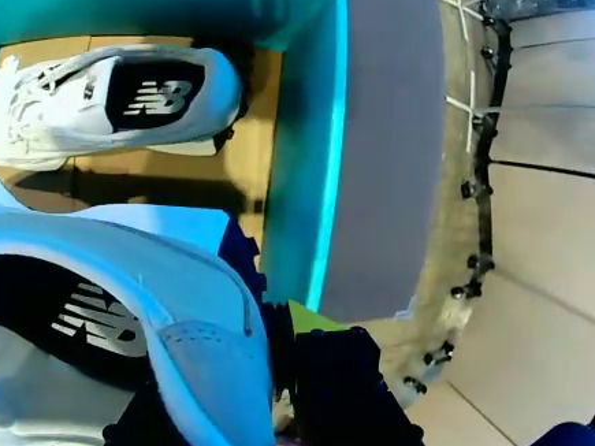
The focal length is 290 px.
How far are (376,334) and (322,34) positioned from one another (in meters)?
1.583

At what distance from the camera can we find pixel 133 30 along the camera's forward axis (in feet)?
0.665

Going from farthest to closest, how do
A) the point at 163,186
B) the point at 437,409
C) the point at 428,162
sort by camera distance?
the point at 437,409 → the point at 428,162 → the point at 163,186

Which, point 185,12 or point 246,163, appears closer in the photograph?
point 185,12

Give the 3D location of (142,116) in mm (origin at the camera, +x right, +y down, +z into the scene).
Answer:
(-128, -87, 204)

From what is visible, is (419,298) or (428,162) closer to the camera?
(428,162)

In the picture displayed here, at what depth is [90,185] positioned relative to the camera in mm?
239

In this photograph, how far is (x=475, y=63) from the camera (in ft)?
4.152

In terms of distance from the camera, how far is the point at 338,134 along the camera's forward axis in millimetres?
163

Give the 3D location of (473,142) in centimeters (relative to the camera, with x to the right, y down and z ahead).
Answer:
(101.0, -41.3, 136.9)

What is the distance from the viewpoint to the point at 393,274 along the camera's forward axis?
38.6cm

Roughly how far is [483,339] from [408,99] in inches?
71.40

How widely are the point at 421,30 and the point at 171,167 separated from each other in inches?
14.70

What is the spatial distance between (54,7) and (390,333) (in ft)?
5.849

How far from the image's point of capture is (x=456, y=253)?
152.4 cm

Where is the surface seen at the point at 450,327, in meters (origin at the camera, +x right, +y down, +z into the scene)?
(1.068, 0.741, 1.712)

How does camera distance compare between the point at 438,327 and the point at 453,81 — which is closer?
the point at 453,81

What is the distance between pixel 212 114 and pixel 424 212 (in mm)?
318

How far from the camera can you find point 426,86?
1.091 feet

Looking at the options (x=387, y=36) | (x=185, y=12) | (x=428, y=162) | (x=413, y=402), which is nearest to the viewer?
(x=185, y=12)

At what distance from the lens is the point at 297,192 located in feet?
0.709

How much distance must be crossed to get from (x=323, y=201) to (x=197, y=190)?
156mm

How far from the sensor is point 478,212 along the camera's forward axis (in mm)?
1507
